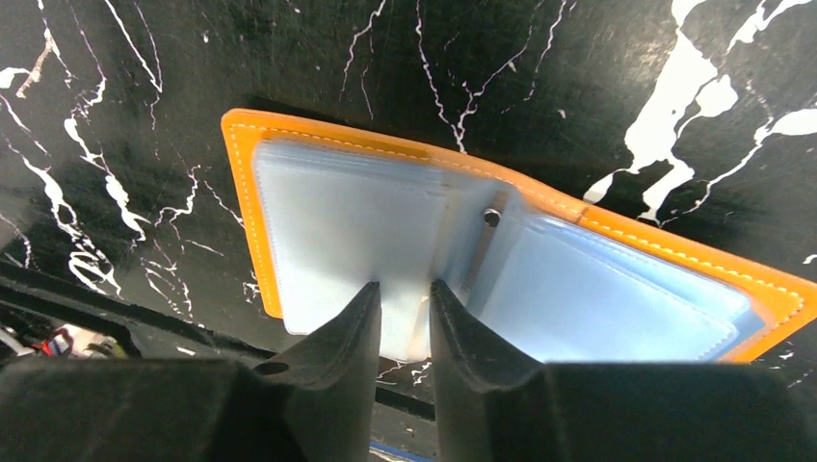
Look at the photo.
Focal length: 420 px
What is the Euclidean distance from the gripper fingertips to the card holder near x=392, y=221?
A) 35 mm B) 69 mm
A) 35 mm
